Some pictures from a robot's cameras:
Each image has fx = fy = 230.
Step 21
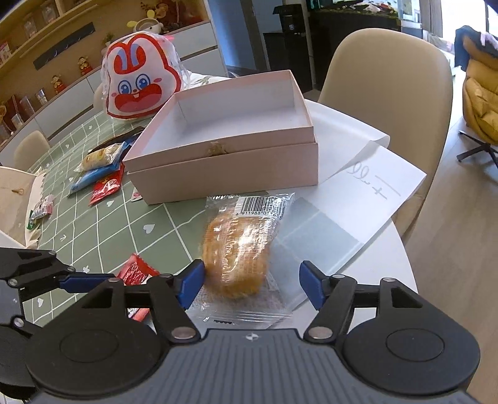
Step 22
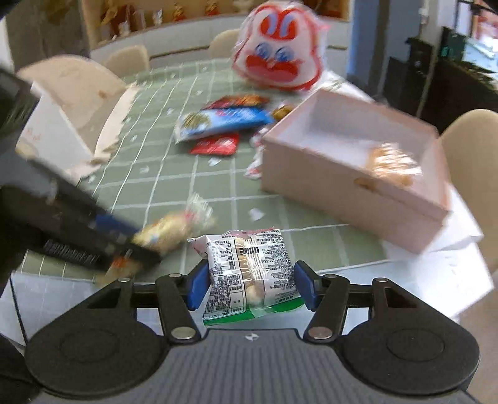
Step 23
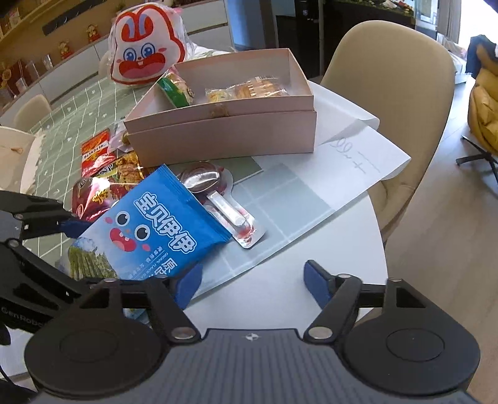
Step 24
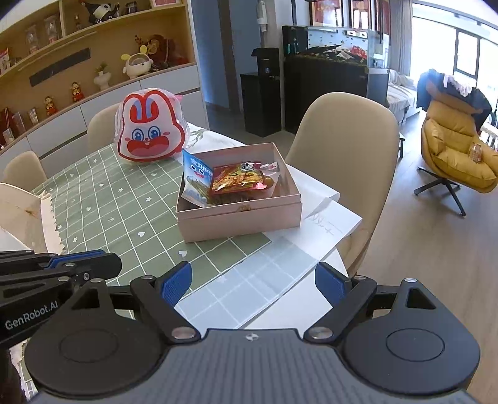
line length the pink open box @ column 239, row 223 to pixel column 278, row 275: 105 millimetres
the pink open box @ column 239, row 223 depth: 373 millimetres
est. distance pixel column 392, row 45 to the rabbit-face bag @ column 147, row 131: 4836 millimetres
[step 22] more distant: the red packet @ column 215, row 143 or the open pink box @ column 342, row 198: the red packet
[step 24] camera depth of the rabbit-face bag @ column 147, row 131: 557 millimetres
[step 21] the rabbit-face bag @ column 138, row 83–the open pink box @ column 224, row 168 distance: 385 millimetres
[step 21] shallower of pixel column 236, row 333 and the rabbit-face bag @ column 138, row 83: pixel column 236, row 333
